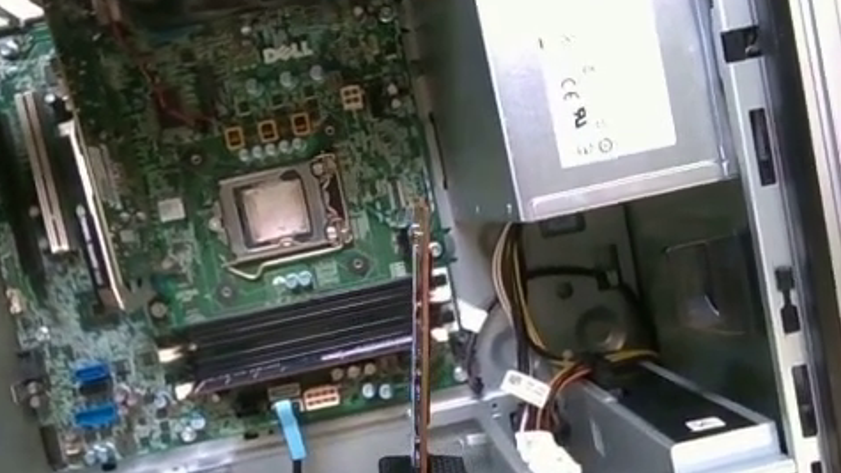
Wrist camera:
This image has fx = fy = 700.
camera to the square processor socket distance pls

About 38.5 centimetres.

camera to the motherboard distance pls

About 38.8 centimetres.

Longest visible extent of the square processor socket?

About 6.7 centimetres.

